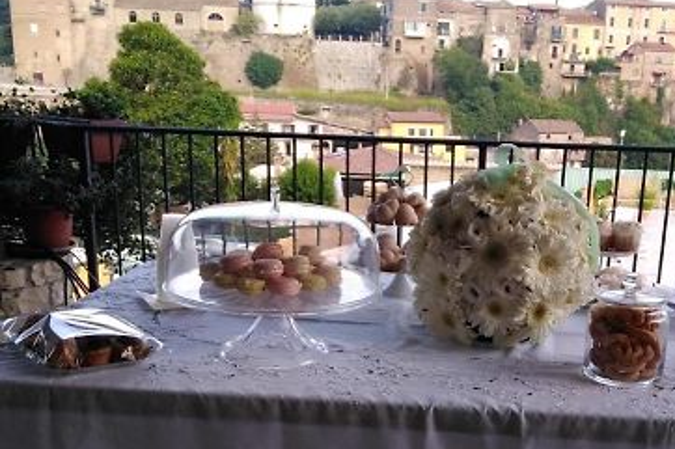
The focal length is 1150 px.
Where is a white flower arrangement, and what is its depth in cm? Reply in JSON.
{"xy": [502, 256], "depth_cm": 147.3}
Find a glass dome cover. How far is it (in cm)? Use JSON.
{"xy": [271, 259], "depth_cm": 152.6}
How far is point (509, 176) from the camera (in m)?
1.527
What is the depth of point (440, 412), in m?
1.372
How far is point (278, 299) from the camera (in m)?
1.488
